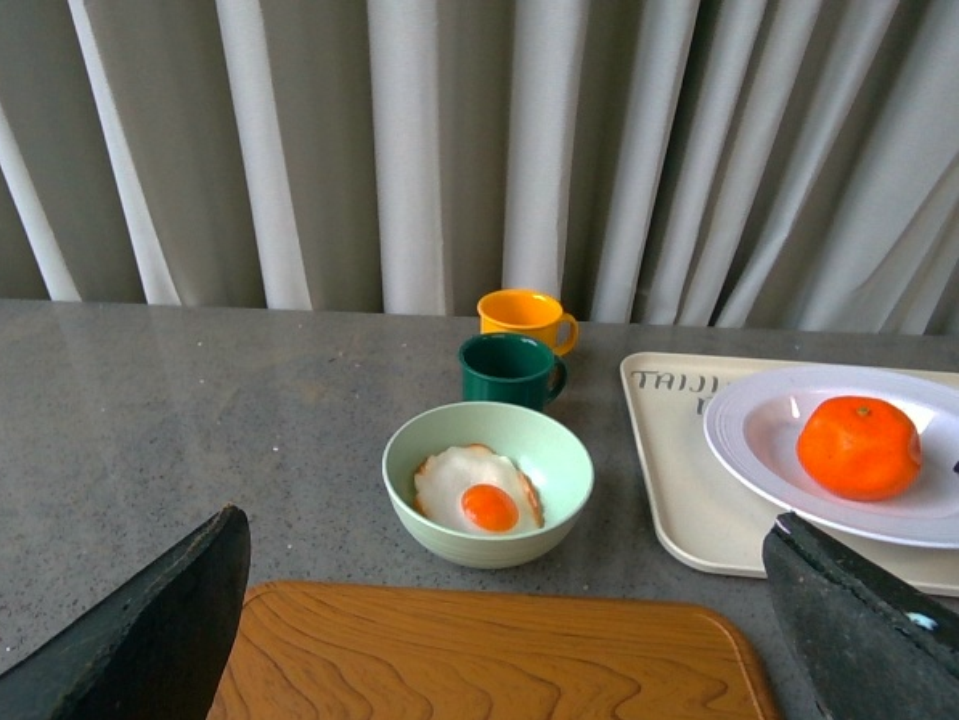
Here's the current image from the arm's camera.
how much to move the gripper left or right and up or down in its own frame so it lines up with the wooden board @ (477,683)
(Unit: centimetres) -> You'd move 0.8 cm right and 21.1 cm down.
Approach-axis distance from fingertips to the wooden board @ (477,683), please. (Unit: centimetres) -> 12.4 cm along the approach axis.
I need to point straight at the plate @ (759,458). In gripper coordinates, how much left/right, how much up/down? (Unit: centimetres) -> The alignment correction needed for the plate @ (759,458) in the gripper's own frame is 22.7 cm right and 21.0 cm down.
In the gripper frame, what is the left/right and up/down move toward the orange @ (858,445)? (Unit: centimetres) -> The gripper should go 26.3 cm right and 16.7 cm down.
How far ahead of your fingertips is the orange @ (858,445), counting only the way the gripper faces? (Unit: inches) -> 10.5 in in the pointing direction.
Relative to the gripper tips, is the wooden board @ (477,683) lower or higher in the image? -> The wooden board @ (477,683) is lower in the image.
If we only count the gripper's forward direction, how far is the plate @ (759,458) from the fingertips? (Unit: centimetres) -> Approx. 31.1 cm.
